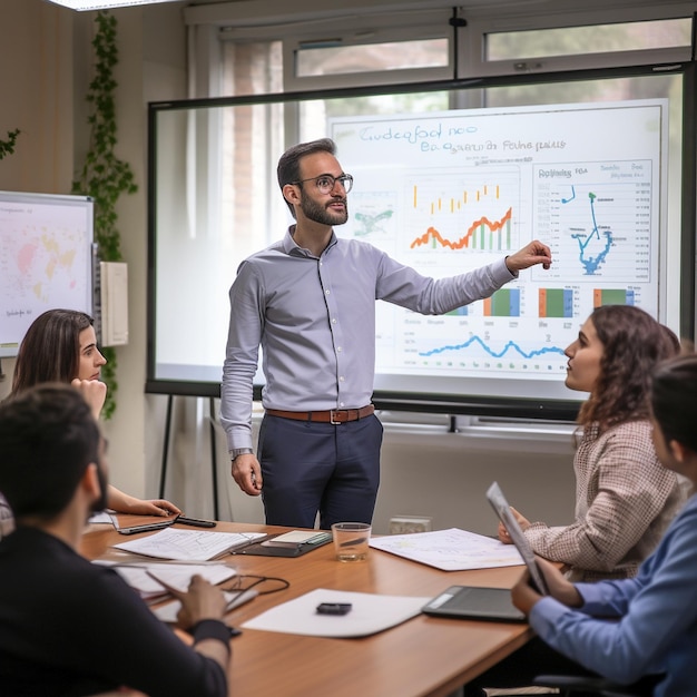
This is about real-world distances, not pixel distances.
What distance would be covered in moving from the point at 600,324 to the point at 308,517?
123cm

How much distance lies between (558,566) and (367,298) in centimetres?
141

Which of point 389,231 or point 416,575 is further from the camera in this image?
point 389,231

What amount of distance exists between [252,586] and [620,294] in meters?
2.19

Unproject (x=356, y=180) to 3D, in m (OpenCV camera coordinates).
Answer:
(0.03, -0.68, 4.21)

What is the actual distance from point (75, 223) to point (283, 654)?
2899mm

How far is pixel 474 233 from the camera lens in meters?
4.04

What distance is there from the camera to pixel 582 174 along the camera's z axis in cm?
386

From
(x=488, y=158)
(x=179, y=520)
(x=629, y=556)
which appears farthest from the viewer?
(x=488, y=158)

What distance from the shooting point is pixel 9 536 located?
144 cm

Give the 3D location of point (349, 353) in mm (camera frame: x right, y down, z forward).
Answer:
(2, 16, 3318)

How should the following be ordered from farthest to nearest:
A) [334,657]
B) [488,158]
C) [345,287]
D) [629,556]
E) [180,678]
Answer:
[488,158], [345,287], [629,556], [334,657], [180,678]

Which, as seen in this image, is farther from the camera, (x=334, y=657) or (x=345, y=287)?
(x=345, y=287)

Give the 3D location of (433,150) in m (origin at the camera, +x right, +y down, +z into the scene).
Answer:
(0.33, -0.77, 4.08)

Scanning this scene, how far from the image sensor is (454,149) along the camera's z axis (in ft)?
13.3

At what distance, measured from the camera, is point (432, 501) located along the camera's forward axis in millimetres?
4312

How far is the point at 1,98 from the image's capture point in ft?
14.1

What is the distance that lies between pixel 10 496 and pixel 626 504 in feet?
4.05

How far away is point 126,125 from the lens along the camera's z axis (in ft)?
15.0

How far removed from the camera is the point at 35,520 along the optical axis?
144cm

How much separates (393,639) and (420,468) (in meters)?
2.55

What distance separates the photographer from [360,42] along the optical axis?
4.46m

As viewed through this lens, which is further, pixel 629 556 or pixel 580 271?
pixel 580 271
